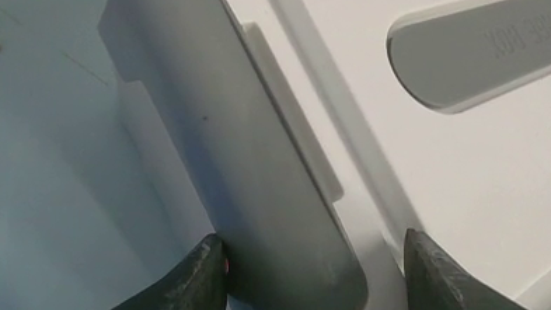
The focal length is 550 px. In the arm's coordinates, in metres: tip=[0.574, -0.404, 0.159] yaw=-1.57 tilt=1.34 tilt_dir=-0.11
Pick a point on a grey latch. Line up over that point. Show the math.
Grey latch: pixel (171, 32)
Where the gripper would land: (317, 208)
Error right in the image ≈ -0.047 m
Error up in the image ≈ 0.036 m
Image right, in the arm's axes = (cos(yaw), sin(yaw)) = (cos(-1.57), sin(-1.57)) = (0.001, -1.000)
Image up, in the arm's axes = (-sin(yaw), cos(yaw)) = (1.000, 0.001)
Move = error right * image right + error up * image up = -0.047 * (0.001, -1.000) + 0.036 * (1.000, 0.001) = (0.036, 0.047) m
Target = tip + move = (0.574, -0.404) + (0.036, 0.047) = (0.610, -0.357) m
Length of the move = sqrt(0.036^2 + 0.047^2) = 0.059 m
Lined up before the move (within 0.02 m)? 0.059 >= 0.02, so no
